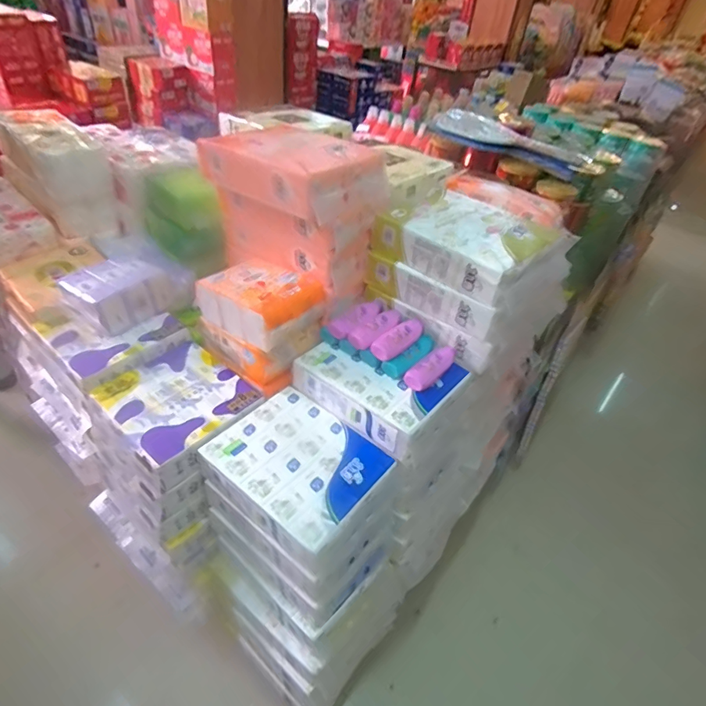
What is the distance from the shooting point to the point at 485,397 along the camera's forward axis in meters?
1.222

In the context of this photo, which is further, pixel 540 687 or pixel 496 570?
pixel 496 570

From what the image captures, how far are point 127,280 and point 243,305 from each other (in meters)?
0.378

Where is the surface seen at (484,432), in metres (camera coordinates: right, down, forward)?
(0.370, 0.223, 1.247)

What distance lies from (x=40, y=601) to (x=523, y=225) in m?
1.909

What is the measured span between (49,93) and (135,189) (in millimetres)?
1437

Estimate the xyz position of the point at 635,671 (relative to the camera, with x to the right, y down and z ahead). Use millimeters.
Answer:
(935, 1054, 1467)

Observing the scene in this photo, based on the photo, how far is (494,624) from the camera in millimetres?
1642

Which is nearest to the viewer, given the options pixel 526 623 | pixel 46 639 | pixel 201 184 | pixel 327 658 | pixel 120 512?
pixel 327 658

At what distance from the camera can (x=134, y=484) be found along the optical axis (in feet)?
3.274

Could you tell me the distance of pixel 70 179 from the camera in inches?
46.68

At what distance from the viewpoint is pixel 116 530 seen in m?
1.050

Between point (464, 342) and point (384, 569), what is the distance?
1.863ft

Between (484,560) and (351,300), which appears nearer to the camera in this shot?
(351,300)

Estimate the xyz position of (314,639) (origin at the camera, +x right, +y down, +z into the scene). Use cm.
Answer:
(-8.0, 59.1, 91.5)

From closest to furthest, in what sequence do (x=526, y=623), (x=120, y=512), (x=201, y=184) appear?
(x=120, y=512) → (x=201, y=184) → (x=526, y=623)

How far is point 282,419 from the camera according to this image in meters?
0.991

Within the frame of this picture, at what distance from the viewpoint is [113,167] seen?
50.59 inches

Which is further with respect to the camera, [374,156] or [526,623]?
[526,623]

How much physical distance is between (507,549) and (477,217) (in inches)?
54.82

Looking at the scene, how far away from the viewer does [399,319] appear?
107.0 cm

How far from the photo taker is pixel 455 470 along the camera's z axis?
1203 millimetres

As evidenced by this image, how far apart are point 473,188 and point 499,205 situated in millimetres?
106
